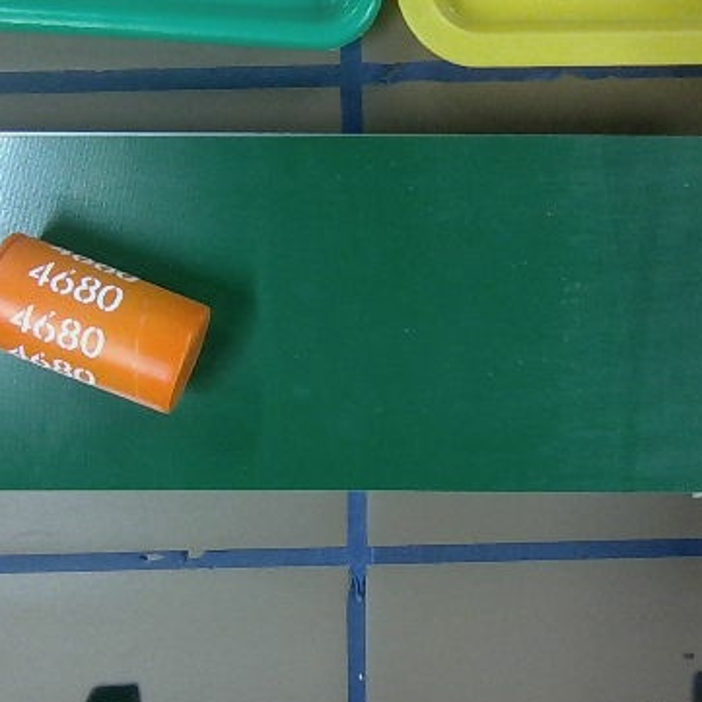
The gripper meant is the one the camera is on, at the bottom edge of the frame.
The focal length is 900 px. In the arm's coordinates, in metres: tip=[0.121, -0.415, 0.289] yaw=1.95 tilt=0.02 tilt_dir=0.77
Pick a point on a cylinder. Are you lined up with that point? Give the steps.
Cylinder: at (65, 314)
Where the gripper would land: (370, 443)
Offset right in the image: about -0.117 m
Offset up in the image: about 0.058 m
Image right, in the arm's axes = (cos(yaw), sin(yaw)) = (cos(1.95), sin(1.95)) = (-0.370, 0.929)
Image up, in the arm's axes = (-sin(yaw), cos(yaw)) = (-0.929, -0.370)
Move = offset right * image right + offset up * image up = -0.117 * (-0.370, 0.929) + 0.058 * (-0.929, -0.370) = (-0.011, -0.130) m
Target = tip + move = (0.121, -0.415) + (-0.011, -0.130) = (0.110, -0.545) m
Distance to move = sqrt((-0.011)^2 + (-0.130)^2) = 0.130 m
Lined up (within 0.02 m)? 0.130 >= 0.02, so no
